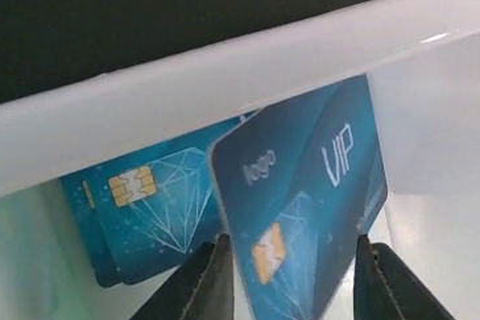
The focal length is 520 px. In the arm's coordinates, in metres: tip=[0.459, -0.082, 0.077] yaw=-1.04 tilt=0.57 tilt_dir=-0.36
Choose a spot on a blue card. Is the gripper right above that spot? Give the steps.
Blue card: pixel (300, 181)
Going straight down, the gripper lands at: (263, 240)
Offset right in the image ≈ 0.014 m
Offset up in the image ≈ 0.008 m
Image right, in the arm's axes = (cos(yaw), sin(yaw)) = (cos(-1.04), sin(-1.04)) = (0.506, -0.862)
Image up, in the arm's axes = (-sin(yaw), cos(yaw)) = (0.862, 0.506)
Move = offset right · image right + offset up · image up = 0.014 · (0.506, -0.862) + 0.008 · (0.862, 0.506) = (0.014, -0.008) m
New position = tip + move = (0.459, -0.082) + (0.014, -0.008) = (0.473, -0.090) m
Length of the move = √(0.014² + (-0.008)²) = 0.016 m
Lined up (within 0.02 m)? 0.016 < 0.02, so yes
